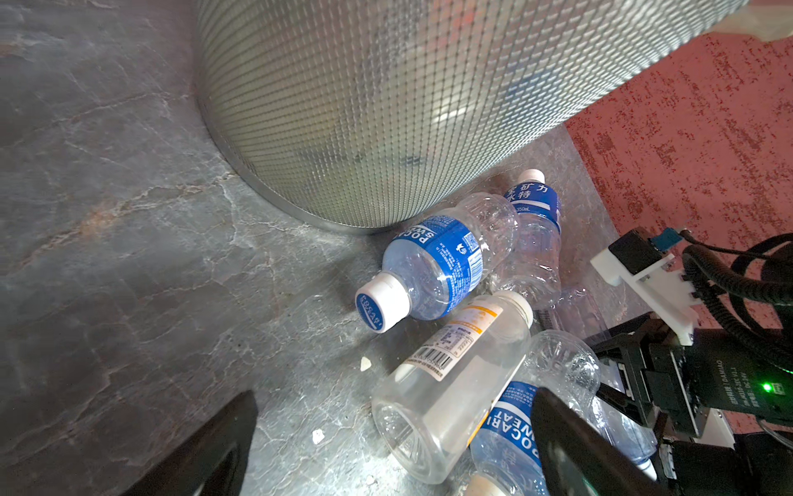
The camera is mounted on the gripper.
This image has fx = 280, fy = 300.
- For this frame, decide whether the end effector is aligned with the yellow-labelled bottle @ [450, 377] to within 3.2 centimetres.
[a] No
[b] Yes
- a
- What's the sideways correction so the jaws line up with the blue-labelled bottle @ [433, 265]?
[a] right 2.7 centimetres
[b] left 2.7 centimetres
- a
- How far ahead along the tool axis is the yellow-labelled bottle @ [450, 377] from the TCP?
[a] 2.9 centimetres
[b] 5.4 centimetres
[c] 10.2 centimetres
- b
- Moving forward 19 centimetres along where it's aimed, does the hand stay short of the blue-labelled bottle @ [433, 265]?
[a] No
[b] Yes
- a
